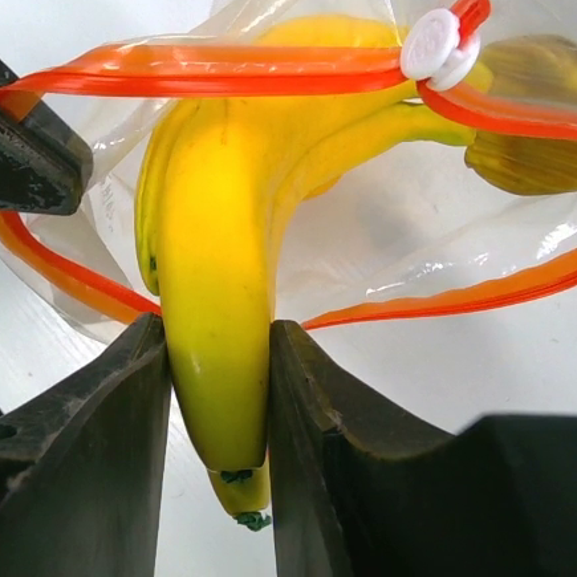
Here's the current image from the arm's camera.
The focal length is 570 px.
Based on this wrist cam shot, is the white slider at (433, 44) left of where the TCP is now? no
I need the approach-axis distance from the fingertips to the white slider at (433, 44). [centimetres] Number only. 3.4
